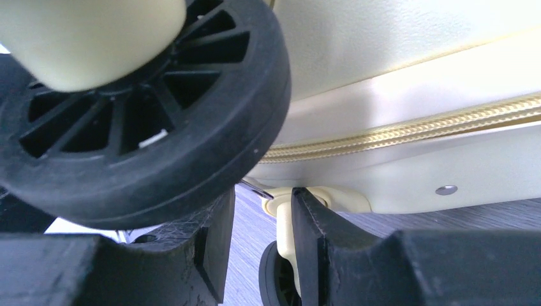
What depth does the camera see the zipper at (millimeters)? Roughly is fine. Number only.
85
Tell me the sideways offset of the zipper relative to the end effector. Use millimeters. Roughly is fine. Number only. Count right as positive.
+79
What's the camera's distance to the caster wheel at [166, 162] (millimeters)? Roughly is fine. Number only.
41
Which way, and how far, should the hand shift sideways to be centered on the caster wheel at [166, 162] (millimeters)? Roughly is fine. Number only. Count right as positive.
-12
